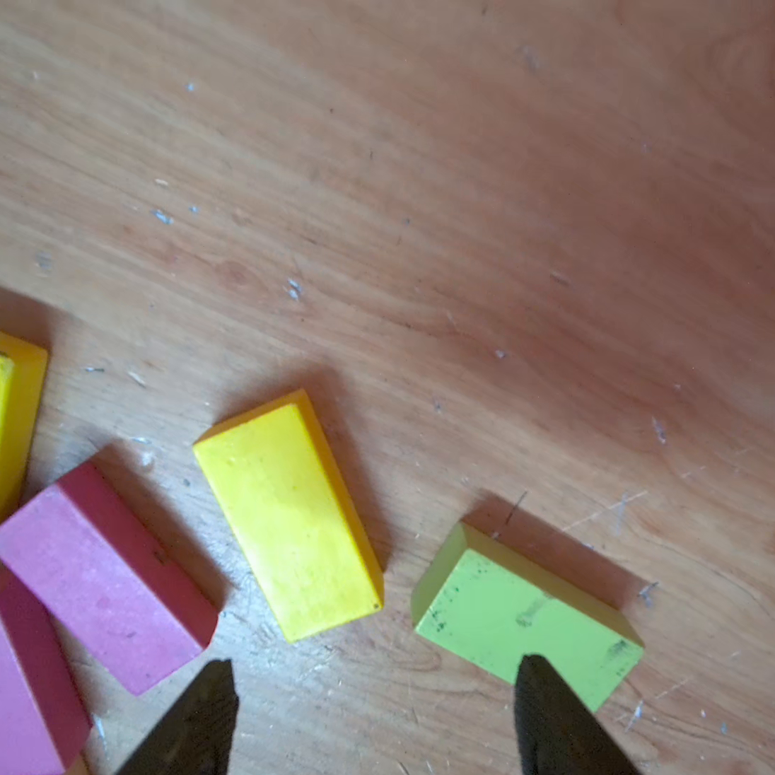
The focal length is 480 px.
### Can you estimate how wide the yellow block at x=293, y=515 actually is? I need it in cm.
3.2

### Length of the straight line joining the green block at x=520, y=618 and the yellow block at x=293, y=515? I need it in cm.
6.9

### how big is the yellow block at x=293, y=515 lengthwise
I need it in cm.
6.2

